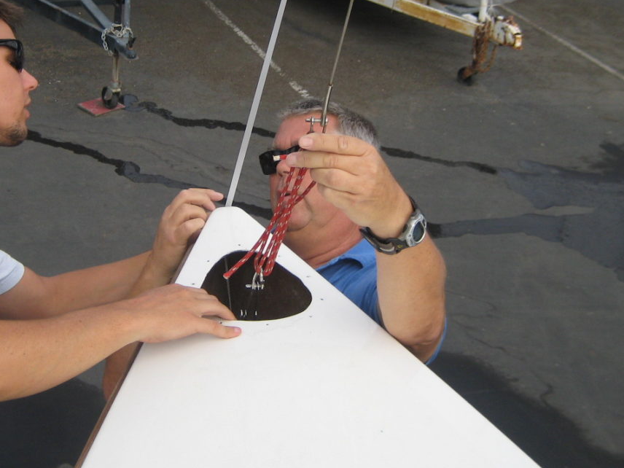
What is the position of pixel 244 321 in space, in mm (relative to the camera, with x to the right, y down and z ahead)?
(-161, 205, 2016)

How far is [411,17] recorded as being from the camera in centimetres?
837

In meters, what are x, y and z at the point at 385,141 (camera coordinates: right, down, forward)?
(0.51, -0.64, 5.87)

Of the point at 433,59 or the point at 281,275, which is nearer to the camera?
the point at 281,275

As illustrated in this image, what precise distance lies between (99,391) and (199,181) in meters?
1.86

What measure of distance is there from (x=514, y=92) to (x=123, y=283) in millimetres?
5267

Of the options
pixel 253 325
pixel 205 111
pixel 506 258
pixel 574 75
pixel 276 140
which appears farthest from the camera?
pixel 574 75

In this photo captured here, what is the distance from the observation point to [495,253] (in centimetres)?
477

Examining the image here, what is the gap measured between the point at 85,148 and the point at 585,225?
310 cm

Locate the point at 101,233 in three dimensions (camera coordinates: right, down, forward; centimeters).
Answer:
(-112, 0, 447)

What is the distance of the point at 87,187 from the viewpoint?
16.0 feet

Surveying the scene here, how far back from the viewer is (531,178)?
5635 millimetres

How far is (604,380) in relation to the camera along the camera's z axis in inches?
154

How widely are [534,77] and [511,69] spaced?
229mm

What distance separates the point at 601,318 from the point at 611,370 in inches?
16.5

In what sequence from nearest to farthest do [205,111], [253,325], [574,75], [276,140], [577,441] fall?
[253,325] → [276,140] → [577,441] → [205,111] → [574,75]

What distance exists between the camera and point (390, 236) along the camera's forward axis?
1803mm

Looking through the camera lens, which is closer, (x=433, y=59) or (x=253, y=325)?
(x=253, y=325)

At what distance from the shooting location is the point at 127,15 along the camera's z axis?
5481 millimetres

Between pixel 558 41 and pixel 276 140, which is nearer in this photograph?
pixel 276 140

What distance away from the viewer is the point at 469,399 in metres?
3.70

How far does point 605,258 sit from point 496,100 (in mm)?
2254

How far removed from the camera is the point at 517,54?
7.77 metres
